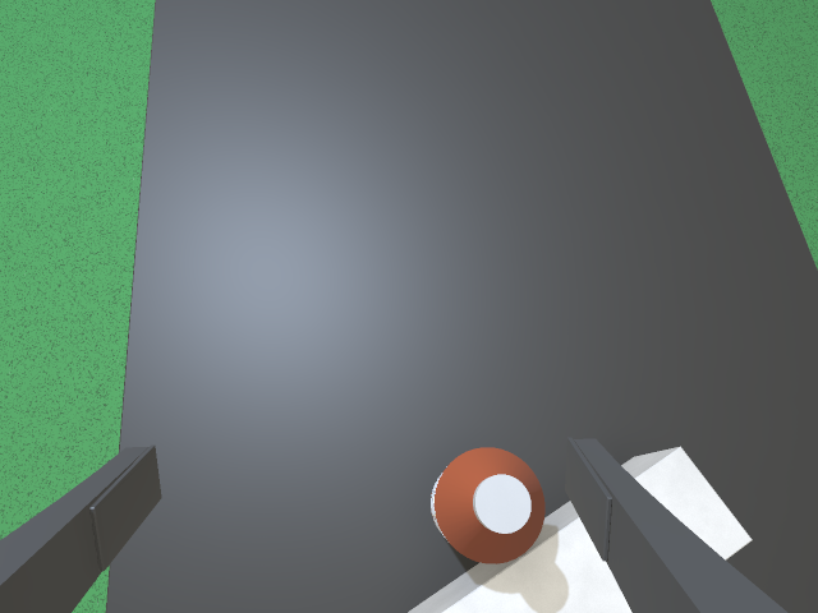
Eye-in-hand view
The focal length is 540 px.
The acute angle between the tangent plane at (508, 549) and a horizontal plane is 60 degrees.
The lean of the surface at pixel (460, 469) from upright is 30 degrees.
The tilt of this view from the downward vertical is 20 degrees.
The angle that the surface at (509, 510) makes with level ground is 0 degrees.
